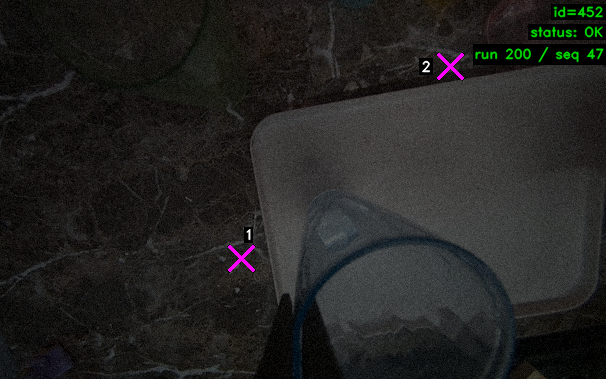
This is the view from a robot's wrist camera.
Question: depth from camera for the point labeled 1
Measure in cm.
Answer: Approximately 26.2 cm.

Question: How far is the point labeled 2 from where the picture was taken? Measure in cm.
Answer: Approximately 22.9 cm.

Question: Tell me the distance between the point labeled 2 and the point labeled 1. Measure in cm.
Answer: Approximately 31.3 cm.

